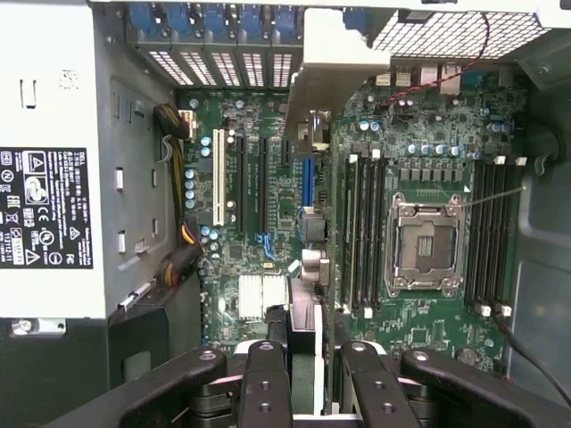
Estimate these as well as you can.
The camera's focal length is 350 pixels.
Does the point at (137,135) appear closer to the camera than the point at (95,230) in this picture? True or false?

false

Tell me: the point at (522,264) or the point at (174,40), which is nearer the camera?

point at (174,40)

Out of the point at (178,141) and the point at (525,38), which one is the farther away?

point at (178,141)

Compute the depth of the point at (361,268) in camera coordinates. Answer in inches. Round it.

13

Taking depth into account, what's the distance between the point at (178,141) and the point at (95,230) in inches? Round it.

6

Estimate the real-world distance between the point at (137,135) and the point at (525,38). Answer in inches. Round it.

11

